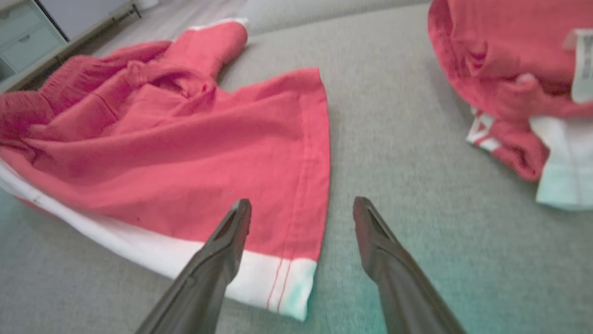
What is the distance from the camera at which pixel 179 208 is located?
0.144 meters

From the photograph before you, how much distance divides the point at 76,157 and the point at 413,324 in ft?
0.732

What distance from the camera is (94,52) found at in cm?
210.3

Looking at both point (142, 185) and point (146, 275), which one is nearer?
point (146, 275)

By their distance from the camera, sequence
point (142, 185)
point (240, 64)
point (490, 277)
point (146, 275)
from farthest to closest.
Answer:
point (240, 64) → point (142, 185) → point (146, 275) → point (490, 277)

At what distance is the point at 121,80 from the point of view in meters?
0.245

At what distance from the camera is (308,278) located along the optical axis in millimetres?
116

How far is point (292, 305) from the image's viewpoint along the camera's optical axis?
0.362ft

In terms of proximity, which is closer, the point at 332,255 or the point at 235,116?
the point at 332,255

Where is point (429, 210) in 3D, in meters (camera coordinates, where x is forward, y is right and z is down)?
(0.127, 0.068, 0.022)

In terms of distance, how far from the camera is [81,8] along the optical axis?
6.417ft

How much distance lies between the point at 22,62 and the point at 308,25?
2.202m

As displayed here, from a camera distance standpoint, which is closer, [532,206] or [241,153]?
[532,206]

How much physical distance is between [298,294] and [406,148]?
105mm

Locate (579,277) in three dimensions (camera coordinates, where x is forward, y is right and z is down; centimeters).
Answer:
(9.6, 12.0, 4.6)

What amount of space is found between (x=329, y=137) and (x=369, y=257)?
10.3cm

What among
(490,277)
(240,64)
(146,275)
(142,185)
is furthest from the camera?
(240,64)

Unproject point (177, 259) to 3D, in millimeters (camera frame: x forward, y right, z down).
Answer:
(132, -64, 50)

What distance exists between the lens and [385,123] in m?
0.171

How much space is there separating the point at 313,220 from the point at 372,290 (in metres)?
0.044

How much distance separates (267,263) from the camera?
0.124 metres

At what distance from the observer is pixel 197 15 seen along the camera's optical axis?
2120mm

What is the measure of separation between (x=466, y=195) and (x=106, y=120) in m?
0.278
